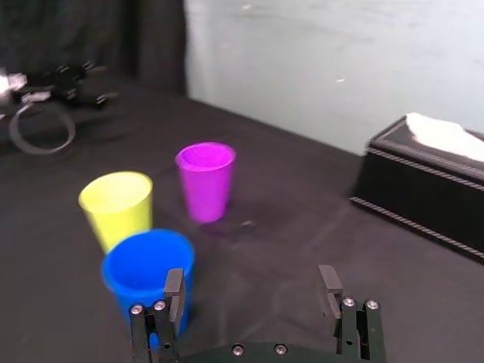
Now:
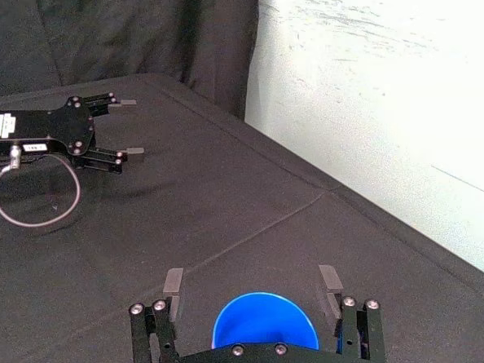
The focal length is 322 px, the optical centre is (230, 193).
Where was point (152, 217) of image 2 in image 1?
[128, 147]
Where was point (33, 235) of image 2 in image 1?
[42, 164]
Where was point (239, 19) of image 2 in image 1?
[172, 23]
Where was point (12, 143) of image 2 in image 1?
[25, 92]
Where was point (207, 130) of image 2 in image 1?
[159, 101]
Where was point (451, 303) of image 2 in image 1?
[329, 163]
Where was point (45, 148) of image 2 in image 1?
[49, 95]
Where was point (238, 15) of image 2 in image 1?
[171, 20]
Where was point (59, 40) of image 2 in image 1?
[25, 46]
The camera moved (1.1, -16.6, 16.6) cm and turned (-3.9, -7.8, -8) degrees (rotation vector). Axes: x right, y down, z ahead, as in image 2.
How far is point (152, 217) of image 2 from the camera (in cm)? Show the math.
Same point in image 1: (128, 147)
Lens distortion: small
With the camera's turn undone = (128, 147) rotated by (3.9, 7.8, 8) degrees = (182, 116)
Shift in y = 116 − 217 = -101 px
Pixels from centre = 116 − 193 = -77 px
Depth = (focal length × move down − pixels from centre × move ahead) / shift = (322 × (-16.6) − (-77) × 16.6) / (-101) = (-5345.2 − (-1278.2)) / (-101) = -4067 / (-101) = 40.3 cm
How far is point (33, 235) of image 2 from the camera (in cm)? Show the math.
Same point in image 1: (42, 164)
Lens distortion: small
With the camera's turn undone = (42, 164) rotated by (3.9, 7.8, 8) degrees = (102, 123)
Shift in y = 123 − 235 = -112 px
Pixels from centre = 123 − 193 = -70 px
Depth = (focal length × move down − pixels from centre × move ahead) / shift = (322 × (-16.6) − (-70) × 16.6) / (-112) = (-5345.2 − (-1162)) / (-112) = -4183.2 / (-112) = 37.4 cm
